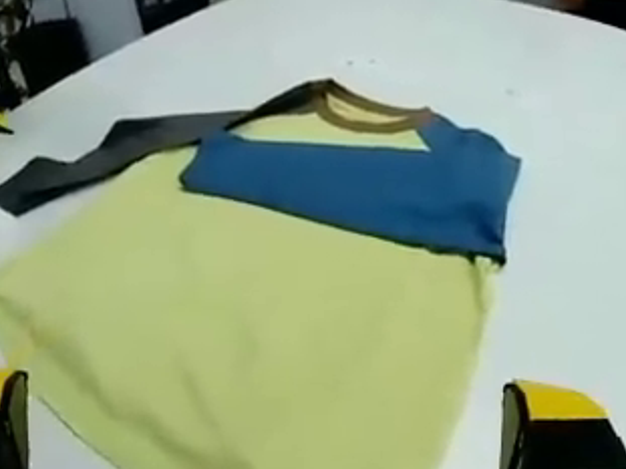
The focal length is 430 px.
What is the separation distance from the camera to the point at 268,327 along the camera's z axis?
0.879 ft

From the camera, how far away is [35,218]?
0.357 meters

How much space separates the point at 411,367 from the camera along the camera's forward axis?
0.243m

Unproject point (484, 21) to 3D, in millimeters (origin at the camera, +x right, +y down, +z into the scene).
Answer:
(359, -413, 729)

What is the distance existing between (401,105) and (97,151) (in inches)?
14.06

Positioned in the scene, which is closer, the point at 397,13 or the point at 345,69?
the point at 345,69

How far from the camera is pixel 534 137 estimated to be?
420 millimetres

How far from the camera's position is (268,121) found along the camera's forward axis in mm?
459

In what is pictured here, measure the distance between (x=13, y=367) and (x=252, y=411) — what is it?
17.8 centimetres

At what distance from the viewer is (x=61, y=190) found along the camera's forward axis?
1.271 feet

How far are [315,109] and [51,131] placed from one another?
0.362m

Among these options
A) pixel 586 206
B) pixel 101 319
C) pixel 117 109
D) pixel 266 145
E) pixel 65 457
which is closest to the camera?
pixel 65 457

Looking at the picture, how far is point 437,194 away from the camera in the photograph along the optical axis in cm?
34.5

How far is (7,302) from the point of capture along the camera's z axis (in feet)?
0.901

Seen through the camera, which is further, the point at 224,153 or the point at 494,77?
the point at 494,77

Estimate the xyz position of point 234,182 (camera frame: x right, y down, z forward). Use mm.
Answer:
(-70, -47, 374)

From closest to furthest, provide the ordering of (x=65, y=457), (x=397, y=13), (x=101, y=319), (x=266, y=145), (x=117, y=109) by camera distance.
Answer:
(x=65, y=457) → (x=101, y=319) → (x=266, y=145) → (x=117, y=109) → (x=397, y=13)

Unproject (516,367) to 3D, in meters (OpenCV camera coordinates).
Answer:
(0.129, 0.085, 0.238)

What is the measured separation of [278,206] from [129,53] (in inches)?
22.26

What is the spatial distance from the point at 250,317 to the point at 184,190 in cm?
15.8

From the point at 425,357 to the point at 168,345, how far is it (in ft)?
0.529

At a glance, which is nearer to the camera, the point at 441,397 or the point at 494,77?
the point at 441,397

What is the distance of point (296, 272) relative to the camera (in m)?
0.301
